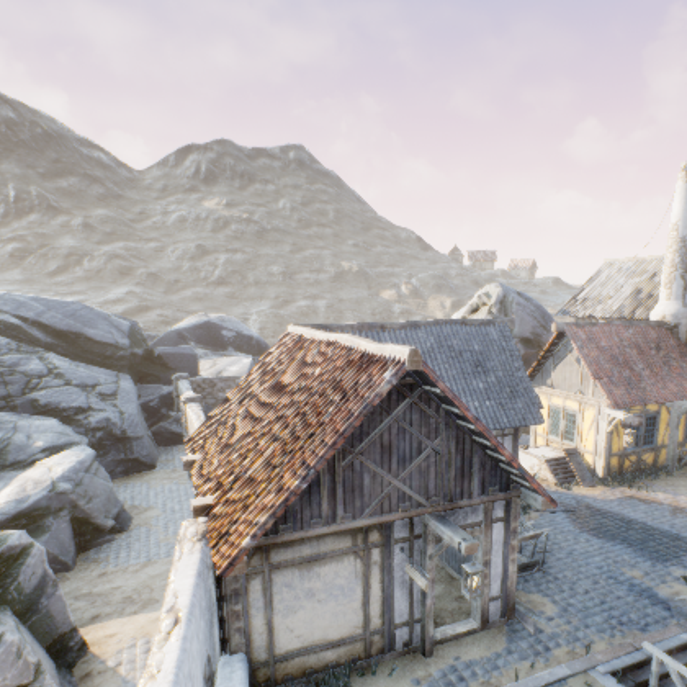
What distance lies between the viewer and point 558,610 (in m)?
10.6

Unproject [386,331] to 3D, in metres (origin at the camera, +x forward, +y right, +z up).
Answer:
(16.27, 1.39, 0.29)

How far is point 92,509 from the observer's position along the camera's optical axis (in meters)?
14.8

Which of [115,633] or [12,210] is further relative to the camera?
[12,210]

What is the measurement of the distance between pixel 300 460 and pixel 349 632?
365 centimetres

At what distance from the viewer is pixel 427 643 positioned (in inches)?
366

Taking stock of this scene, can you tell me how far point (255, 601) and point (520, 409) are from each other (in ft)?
34.0

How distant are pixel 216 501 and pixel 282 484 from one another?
85.6 inches

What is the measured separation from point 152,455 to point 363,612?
15417mm

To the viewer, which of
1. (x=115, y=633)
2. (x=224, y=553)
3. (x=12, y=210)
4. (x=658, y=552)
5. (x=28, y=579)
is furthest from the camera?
(x=12, y=210)

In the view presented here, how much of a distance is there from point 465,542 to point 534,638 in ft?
12.7

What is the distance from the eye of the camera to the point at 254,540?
293 inches

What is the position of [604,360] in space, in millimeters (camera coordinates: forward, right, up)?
(19066, 9917, -702)

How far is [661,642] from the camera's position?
9.30 m

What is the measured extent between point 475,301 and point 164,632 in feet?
82.7

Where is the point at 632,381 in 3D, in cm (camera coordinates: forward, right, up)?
(1883, 1094, -149)

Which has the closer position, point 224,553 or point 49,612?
point 224,553

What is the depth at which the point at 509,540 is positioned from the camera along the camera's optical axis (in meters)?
10.1

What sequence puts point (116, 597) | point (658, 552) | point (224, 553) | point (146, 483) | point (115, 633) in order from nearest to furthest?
1. point (224, 553)
2. point (115, 633)
3. point (116, 597)
4. point (658, 552)
5. point (146, 483)

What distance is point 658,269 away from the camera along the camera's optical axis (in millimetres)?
25489

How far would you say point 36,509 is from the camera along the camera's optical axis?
1364 centimetres

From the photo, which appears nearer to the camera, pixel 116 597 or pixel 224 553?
pixel 224 553

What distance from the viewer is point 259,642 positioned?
28.0ft
